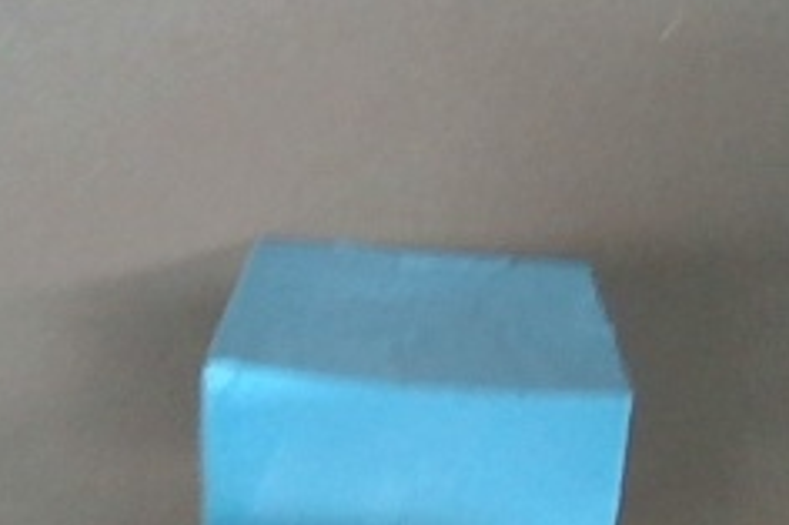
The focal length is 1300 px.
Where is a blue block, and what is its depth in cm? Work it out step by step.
Pixel: (412, 412)
Opposite edges: (205, 472), (618, 507)
Span in pixels = sqrt((618 - 205)**2 + (507 - 472)**2) = 414 px
Real span ~ 5.8 cm
Distance from the camera = focal length * real span / span in pixels = 1300 * 5.8 / 414 = 18.2 cm
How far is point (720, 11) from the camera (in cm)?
21.0
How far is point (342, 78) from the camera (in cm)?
21.7
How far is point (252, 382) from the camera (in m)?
0.179
